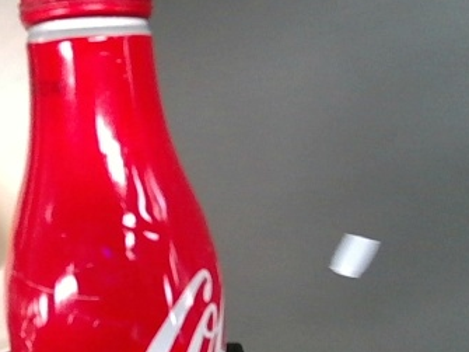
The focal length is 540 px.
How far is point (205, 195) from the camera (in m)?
0.34
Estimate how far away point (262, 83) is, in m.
0.33
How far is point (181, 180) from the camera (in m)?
0.12
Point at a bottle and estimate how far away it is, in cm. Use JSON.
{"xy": [112, 272], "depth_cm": 10.5}
